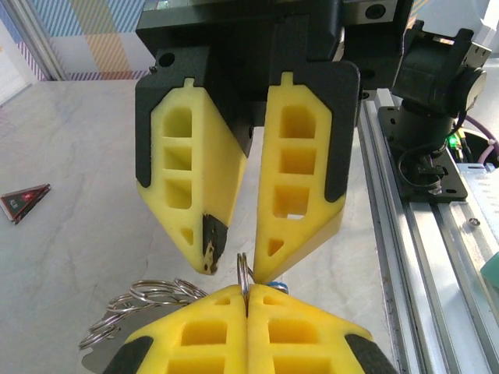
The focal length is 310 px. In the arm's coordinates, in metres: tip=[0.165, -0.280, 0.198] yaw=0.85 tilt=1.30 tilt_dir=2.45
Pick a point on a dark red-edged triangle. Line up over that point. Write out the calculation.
Dark red-edged triangle: at (23, 201)
Going straight down, the gripper lands: below the picture
Gap right in the picture ~ -0.311 m
Gap up in the picture ~ 0.245 m
Picture right, in the arm's axes = (cos(yaw), sin(yaw)) = (cos(0.85), sin(0.85)) = (0.660, 0.751)
Picture up, in the arm's axes = (-sin(yaw), cos(yaw)) = (-0.751, 0.660)
Move = gap right * picture right + gap up * picture up = -0.311 * (0.660, 0.751) + 0.245 * (-0.751, 0.660) = (-0.389, -0.072) m
Goal = tip + move = (0.165, -0.280) + (-0.389, -0.072) = (-0.224, -0.352) m
Distance to move = sqrt((-0.389)**2 + (-0.072)**2) = 0.396 m
Lined up before moving (within 0.02 m)? 0.396 >= 0.02, so no
